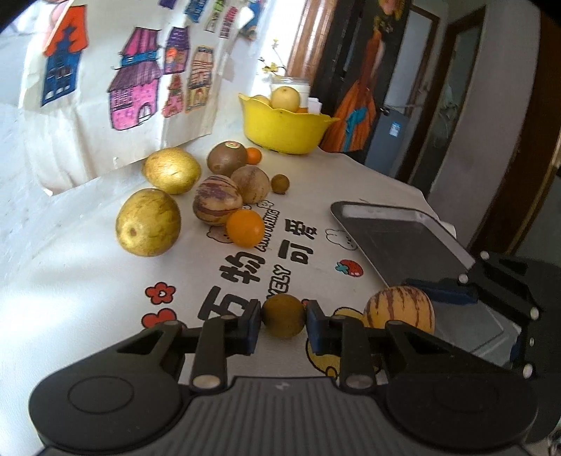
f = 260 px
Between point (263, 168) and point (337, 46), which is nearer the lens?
The closer one is point (263, 168).
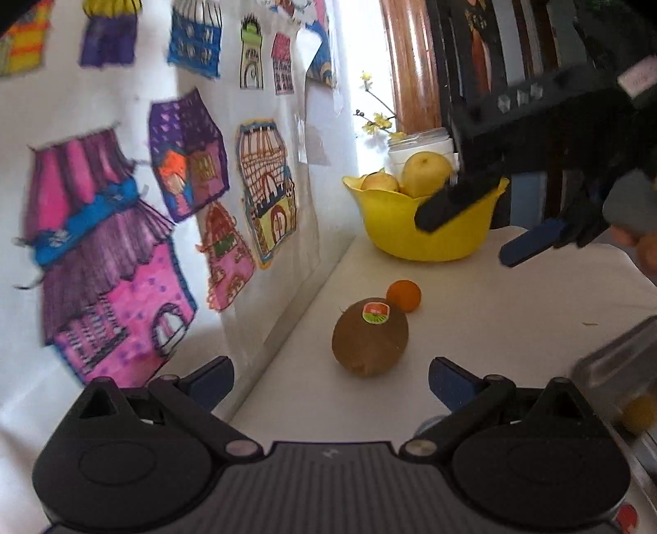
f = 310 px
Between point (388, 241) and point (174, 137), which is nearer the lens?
The closer one is point (174, 137).
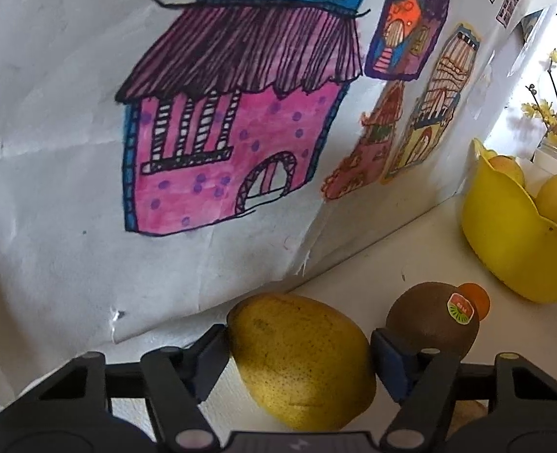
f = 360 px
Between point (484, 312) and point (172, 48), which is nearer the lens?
The closer one is point (172, 48).
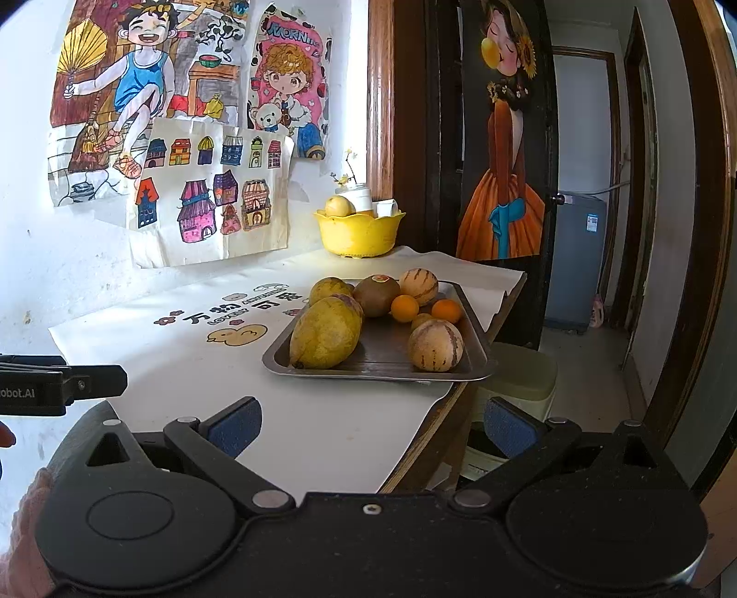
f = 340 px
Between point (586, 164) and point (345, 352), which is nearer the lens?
The closer one is point (345, 352).
